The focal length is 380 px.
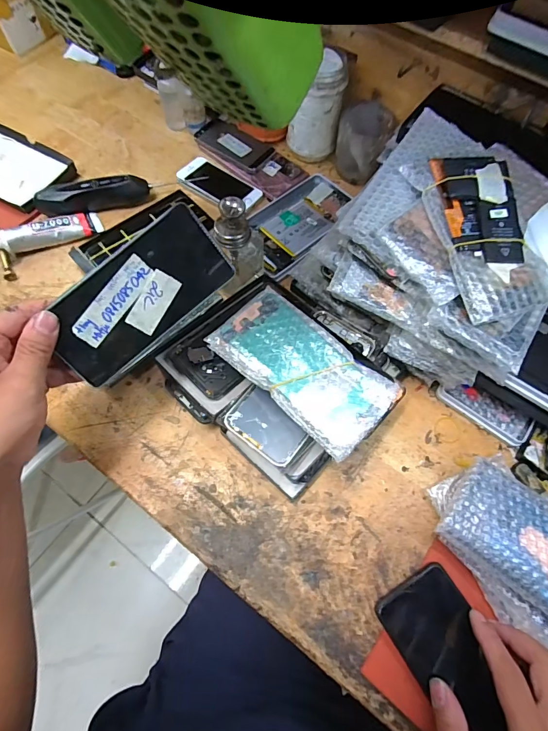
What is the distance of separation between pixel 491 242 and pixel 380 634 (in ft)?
1.147

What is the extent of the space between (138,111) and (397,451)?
63.8 centimetres

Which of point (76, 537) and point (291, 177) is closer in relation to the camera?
point (291, 177)

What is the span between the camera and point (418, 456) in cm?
40.8

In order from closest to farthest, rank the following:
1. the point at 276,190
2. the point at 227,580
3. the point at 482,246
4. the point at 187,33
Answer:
1. the point at 187,33
2. the point at 482,246
3. the point at 227,580
4. the point at 276,190

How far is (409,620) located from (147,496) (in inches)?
10.44

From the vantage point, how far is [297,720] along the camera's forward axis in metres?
0.371

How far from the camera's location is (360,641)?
0.336 m

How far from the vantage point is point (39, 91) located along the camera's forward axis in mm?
622

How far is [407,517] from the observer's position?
0.381 meters

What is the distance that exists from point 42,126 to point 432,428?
701 millimetres

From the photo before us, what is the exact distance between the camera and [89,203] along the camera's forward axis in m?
0.513

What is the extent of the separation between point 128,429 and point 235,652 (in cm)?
27.2

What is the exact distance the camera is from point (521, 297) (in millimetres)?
310

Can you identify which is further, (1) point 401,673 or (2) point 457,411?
(2) point 457,411

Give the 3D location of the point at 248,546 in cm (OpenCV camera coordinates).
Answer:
(-2.4, 17.3, 36.6)

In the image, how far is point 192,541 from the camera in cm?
37.0

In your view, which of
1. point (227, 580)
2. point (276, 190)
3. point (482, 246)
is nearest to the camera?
point (482, 246)

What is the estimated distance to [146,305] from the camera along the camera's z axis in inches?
12.51

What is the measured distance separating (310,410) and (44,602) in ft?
3.160

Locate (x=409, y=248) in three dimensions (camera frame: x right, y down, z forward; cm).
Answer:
(11.6, -10.0, 32.7)

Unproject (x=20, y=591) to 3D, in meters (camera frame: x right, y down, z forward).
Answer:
(-0.200, 0.178, 0.302)

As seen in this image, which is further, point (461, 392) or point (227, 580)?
point (461, 392)
